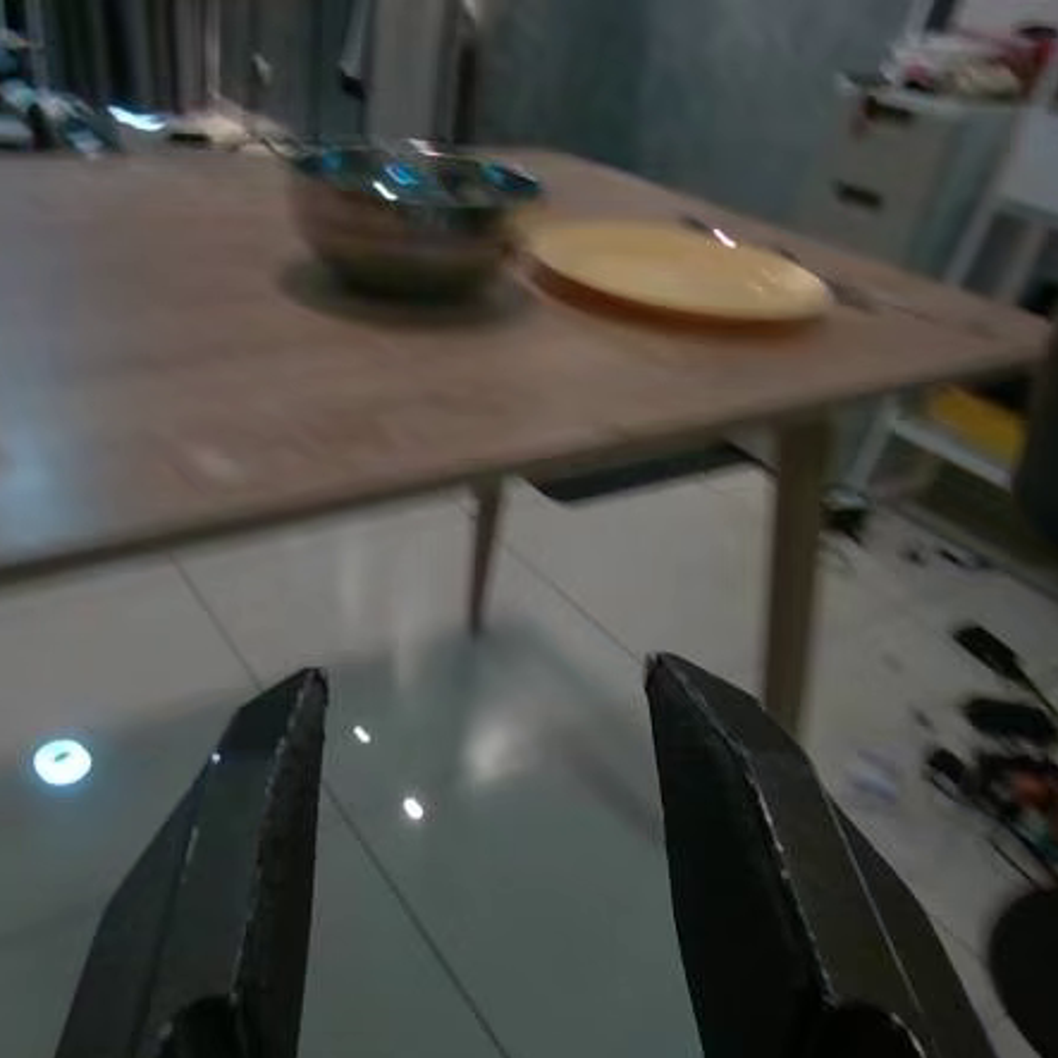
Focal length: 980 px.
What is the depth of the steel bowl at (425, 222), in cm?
57.8
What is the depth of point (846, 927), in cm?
7.0
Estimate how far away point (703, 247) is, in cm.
73.1
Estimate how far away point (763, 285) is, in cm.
66.3
